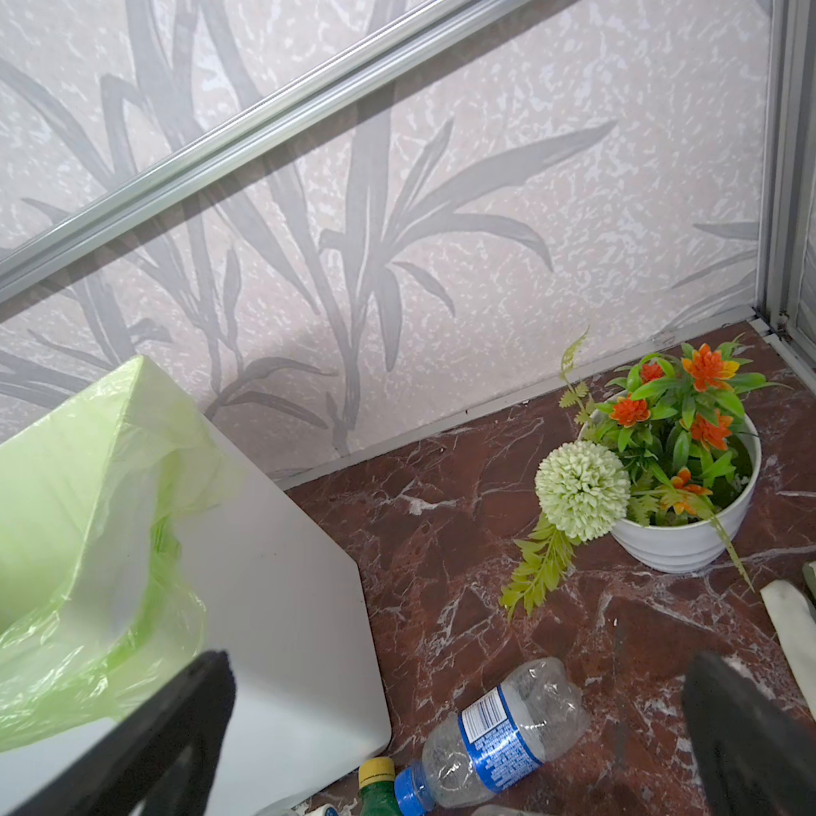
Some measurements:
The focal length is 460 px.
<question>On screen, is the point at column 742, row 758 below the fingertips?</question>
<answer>yes</answer>
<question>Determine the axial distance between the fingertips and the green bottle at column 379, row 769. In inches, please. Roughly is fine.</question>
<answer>6 in</answer>
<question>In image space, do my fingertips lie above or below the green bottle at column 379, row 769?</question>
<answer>above</answer>
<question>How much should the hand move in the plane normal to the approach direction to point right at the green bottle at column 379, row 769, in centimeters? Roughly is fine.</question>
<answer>left 6 cm, down 33 cm</answer>
